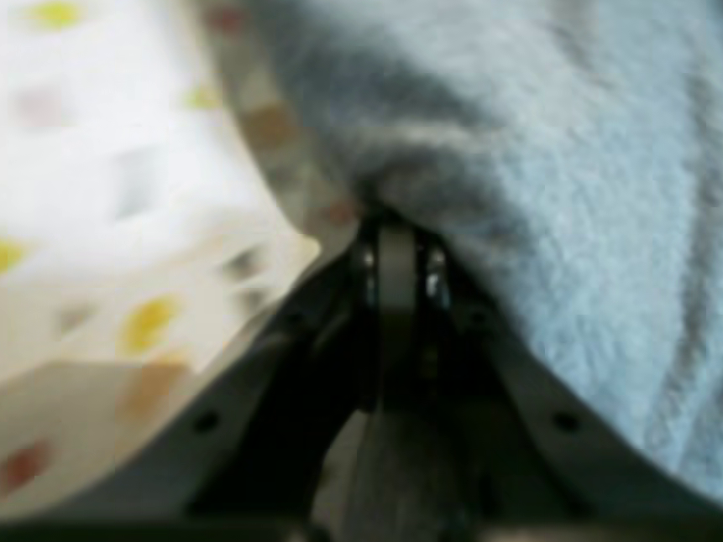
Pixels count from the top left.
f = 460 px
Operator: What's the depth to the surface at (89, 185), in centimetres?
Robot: 10 centimetres, roughly.
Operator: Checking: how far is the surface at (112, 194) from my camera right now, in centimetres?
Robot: Roughly 11 centimetres.
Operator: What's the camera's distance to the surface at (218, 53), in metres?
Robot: Maybe 0.11 metres.
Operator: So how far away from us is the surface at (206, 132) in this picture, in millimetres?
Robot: The depth is 110 millimetres.
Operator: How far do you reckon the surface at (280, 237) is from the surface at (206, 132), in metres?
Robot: Around 0.03 metres.
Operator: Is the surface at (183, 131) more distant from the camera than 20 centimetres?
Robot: No
